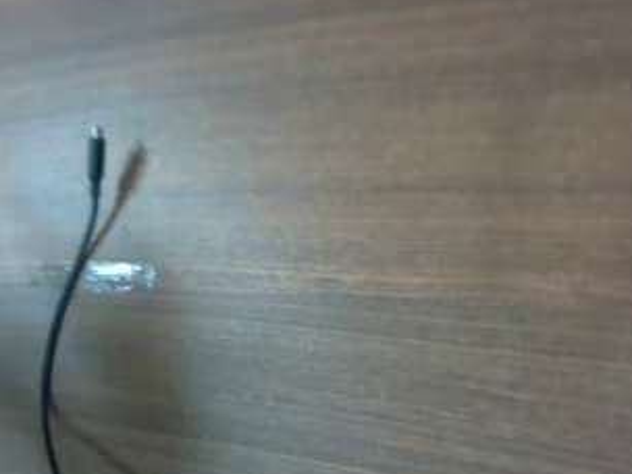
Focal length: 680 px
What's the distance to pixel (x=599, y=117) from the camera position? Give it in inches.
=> 12.7
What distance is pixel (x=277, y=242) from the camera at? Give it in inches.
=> 14.1
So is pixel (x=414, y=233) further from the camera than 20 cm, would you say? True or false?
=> True.
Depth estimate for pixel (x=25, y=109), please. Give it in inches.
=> 17.2
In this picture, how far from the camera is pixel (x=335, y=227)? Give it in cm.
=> 34.9
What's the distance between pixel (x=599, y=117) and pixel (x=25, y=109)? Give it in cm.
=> 34.1
